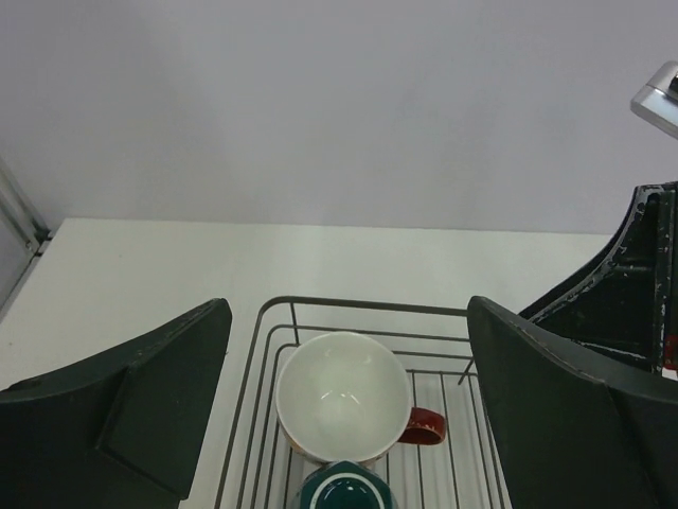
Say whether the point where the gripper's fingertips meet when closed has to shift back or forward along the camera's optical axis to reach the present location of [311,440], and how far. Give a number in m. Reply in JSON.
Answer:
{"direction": "forward", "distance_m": 0.179}

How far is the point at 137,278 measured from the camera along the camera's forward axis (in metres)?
0.531

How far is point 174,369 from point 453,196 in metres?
0.525

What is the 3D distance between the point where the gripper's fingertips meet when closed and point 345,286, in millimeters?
393

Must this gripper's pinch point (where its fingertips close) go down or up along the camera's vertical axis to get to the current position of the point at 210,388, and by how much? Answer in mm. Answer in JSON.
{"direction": "down", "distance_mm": 23}

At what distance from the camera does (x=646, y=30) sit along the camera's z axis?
41.8 centimetres

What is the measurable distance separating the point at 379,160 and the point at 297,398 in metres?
0.314

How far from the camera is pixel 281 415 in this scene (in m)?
0.321

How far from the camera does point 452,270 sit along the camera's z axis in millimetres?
569

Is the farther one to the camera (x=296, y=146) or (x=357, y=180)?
(x=357, y=180)

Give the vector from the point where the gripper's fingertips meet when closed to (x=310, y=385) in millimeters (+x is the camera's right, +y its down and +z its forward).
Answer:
(-32, 100, 228)

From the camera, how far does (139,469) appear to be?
87mm

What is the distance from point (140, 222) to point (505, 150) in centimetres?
51.4

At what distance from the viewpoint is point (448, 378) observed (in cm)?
46.3

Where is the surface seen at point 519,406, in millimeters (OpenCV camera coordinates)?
(44, 38, 103)

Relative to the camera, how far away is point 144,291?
51.9 centimetres

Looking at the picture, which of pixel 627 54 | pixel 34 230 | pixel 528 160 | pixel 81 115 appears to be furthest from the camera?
pixel 34 230

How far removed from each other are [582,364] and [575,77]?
476mm

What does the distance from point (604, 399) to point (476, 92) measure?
459 millimetres

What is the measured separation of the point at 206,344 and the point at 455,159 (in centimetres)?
47.1

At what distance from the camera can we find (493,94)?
46.7 centimetres

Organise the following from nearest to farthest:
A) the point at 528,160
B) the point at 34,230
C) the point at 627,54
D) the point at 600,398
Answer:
the point at 600,398
the point at 627,54
the point at 528,160
the point at 34,230

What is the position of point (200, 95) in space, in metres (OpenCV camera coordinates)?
(-0.161, -0.178, 0.460)

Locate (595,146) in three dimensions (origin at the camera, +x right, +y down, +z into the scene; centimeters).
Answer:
(32.1, -13.8, 52.2)

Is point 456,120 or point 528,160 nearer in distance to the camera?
point 456,120

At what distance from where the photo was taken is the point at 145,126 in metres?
0.486
